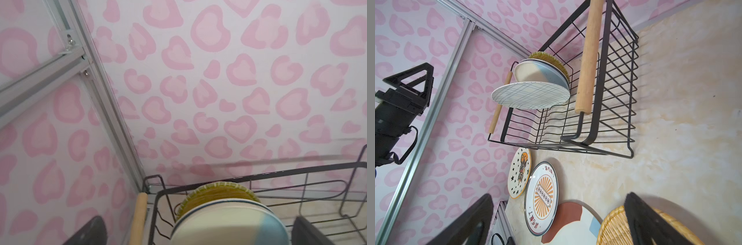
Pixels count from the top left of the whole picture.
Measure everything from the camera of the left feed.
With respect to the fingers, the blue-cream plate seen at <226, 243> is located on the right.
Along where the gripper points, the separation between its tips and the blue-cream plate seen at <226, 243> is 6 inches.
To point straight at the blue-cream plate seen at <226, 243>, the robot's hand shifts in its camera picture down.
